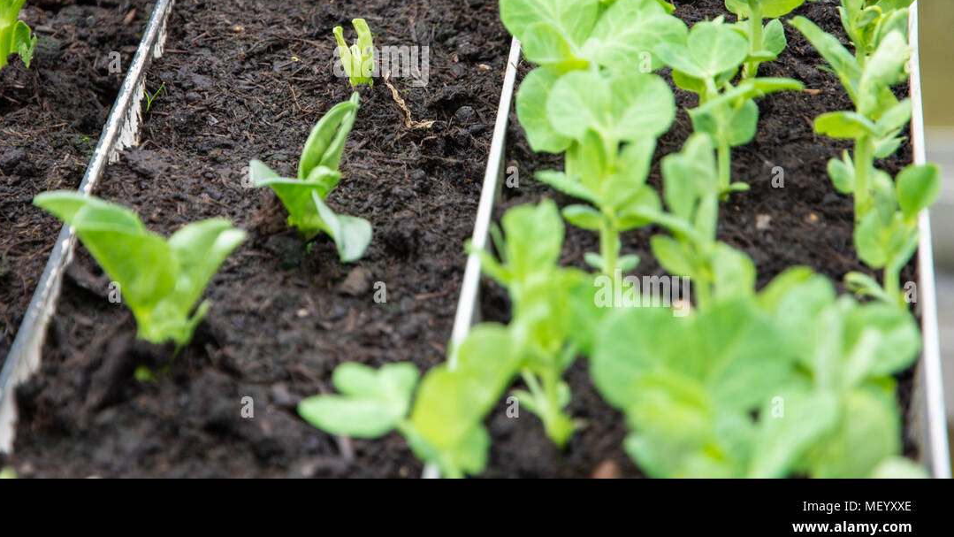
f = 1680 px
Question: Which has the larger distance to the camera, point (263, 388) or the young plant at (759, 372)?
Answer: point (263, 388)

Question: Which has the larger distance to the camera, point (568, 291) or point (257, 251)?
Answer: point (257, 251)

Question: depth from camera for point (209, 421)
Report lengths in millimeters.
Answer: 661

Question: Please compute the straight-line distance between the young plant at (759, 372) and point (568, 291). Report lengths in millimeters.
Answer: 75

